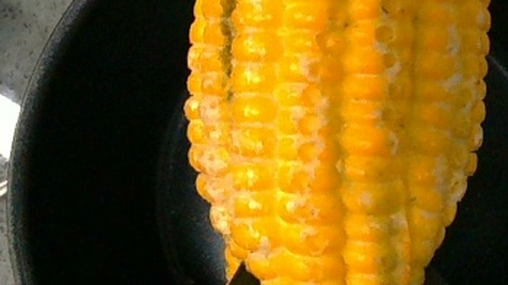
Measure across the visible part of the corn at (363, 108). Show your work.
Physical span ≈ 4.6 cm
Endpoints: (185, 103), (483, 113)
Apparent span = √((483 - 185)² + (113 - 103)²) = 298 px
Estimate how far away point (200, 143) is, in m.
0.090
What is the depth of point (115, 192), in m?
0.205
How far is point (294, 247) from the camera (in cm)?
7.8
